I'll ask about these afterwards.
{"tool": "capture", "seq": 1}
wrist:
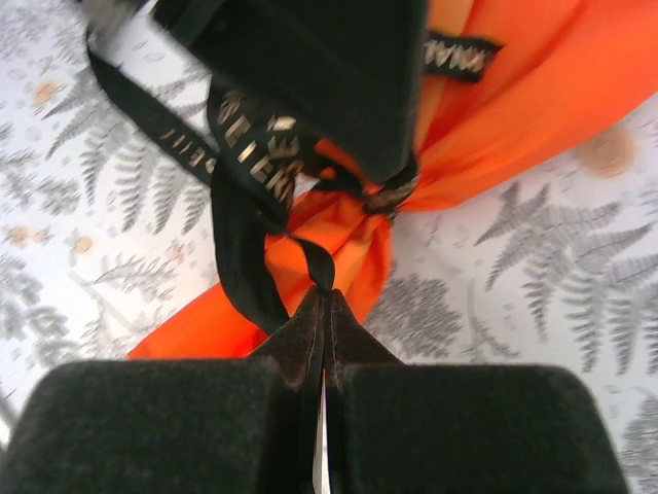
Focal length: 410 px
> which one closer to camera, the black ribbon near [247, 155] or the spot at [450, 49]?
In the depth comparison of the black ribbon near [247, 155] and the spot at [450, 49], the closer one is the black ribbon near [247, 155].
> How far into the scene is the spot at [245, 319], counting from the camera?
The spot at [245, 319] lies at roughly 17.6 centimeters from the camera.
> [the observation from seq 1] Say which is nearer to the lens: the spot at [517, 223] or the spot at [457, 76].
Of the spot at [517, 223] and the spot at [457, 76], nearest the camera position is the spot at [457, 76].
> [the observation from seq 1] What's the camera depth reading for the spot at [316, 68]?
From where the picture was taken, the spot at [316, 68] is about 10.9 centimeters away.
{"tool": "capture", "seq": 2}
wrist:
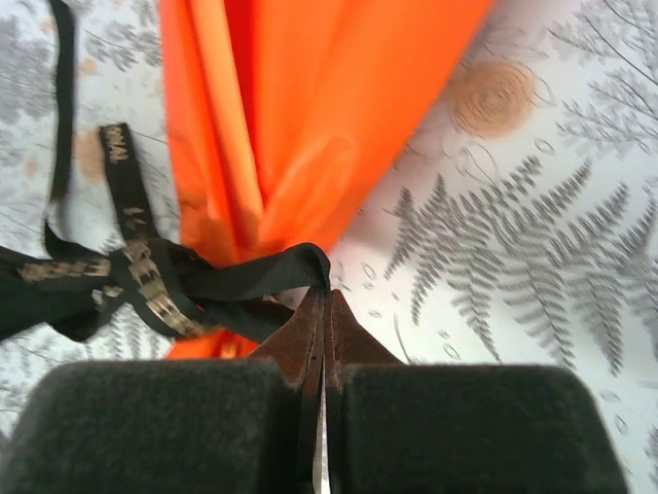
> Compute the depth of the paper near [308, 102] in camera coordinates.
The camera depth at the paper near [308, 102] is 19.6 centimeters.
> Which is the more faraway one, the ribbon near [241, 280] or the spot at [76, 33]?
Measured from the camera, the farther of the ribbon near [241, 280] and the spot at [76, 33] is the spot at [76, 33].
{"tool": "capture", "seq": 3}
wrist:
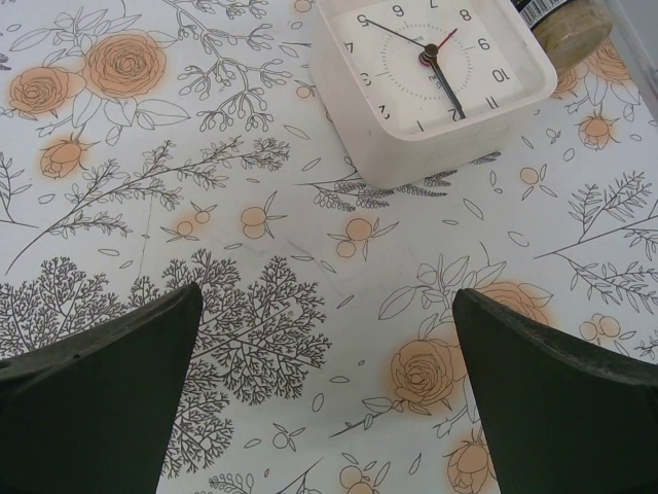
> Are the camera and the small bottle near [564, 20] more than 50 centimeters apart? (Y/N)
N
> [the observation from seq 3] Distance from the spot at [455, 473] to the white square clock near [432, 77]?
Taking depth into account, the white square clock near [432, 77] and the spot at [455, 473] are 16.2 centimeters apart.
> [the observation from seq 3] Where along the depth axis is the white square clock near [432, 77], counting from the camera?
The z-distance from the camera to the white square clock near [432, 77] is 17.3 centimeters.
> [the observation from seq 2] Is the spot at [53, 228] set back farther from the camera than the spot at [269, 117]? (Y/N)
Y
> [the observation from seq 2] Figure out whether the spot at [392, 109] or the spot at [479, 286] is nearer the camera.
When the spot at [479, 286] and the spot at [392, 109] are compared by distance to the camera, the closer is the spot at [392, 109].
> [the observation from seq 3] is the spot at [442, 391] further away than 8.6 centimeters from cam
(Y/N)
Y
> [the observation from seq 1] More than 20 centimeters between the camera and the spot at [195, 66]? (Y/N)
Y
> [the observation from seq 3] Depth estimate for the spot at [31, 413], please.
The estimated depth of the spot at [31, 413] from the camera is 6.6 centimeters.
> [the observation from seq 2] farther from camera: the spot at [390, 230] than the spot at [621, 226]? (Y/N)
Y
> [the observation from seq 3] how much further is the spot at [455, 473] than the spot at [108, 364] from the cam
The camera's distance to the spot at [455, 473] is greater than its distance to the spot at [108, 364] by 6.9 centimeters.
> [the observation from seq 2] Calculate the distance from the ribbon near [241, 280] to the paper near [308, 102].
The actual distance between the ribbon near [241, 280] and the paper near [308, 102] is close to 9.2 centimeters.
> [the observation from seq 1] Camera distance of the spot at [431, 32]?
The spot at [431, 32] has a depth from the camera of 20.7 centimeters.
